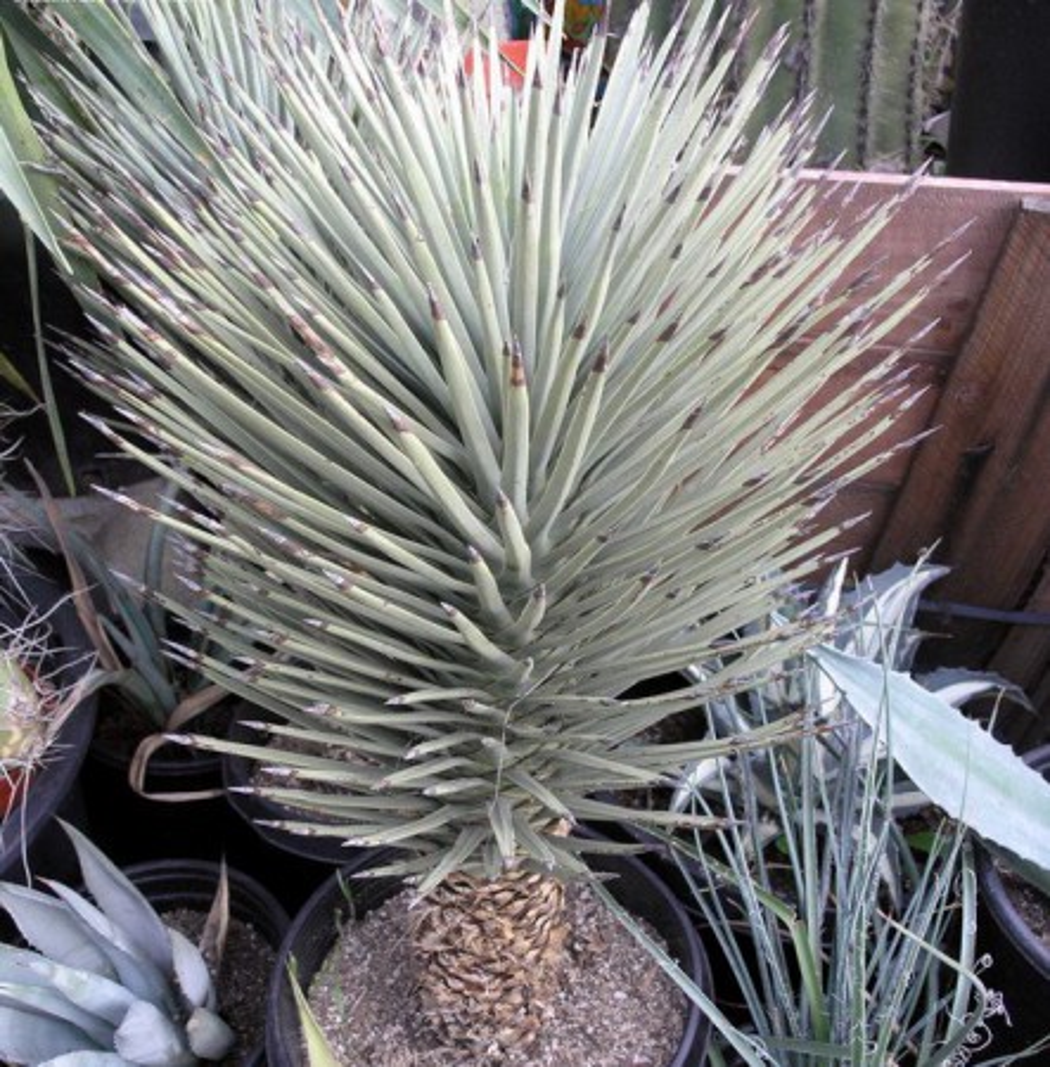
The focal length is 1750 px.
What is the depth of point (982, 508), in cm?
126.7
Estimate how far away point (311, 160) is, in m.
0.86
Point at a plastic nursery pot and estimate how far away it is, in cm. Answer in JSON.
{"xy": [145, 814], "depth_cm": 130.7}
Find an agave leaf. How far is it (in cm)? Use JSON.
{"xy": [122, 902], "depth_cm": 112.7}
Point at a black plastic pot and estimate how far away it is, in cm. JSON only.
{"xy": [264, 809], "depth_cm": 119.8}
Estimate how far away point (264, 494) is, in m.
0.82
